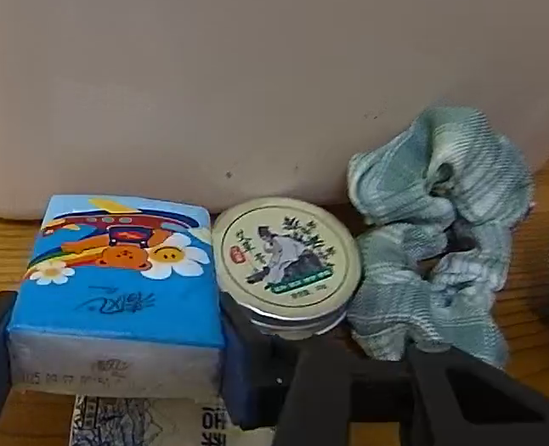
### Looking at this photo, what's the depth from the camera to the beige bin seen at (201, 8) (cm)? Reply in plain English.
15.9cm.

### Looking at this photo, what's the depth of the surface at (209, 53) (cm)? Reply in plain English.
17.1cm.

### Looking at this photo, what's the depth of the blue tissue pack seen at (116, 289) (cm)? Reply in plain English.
13.5cm.

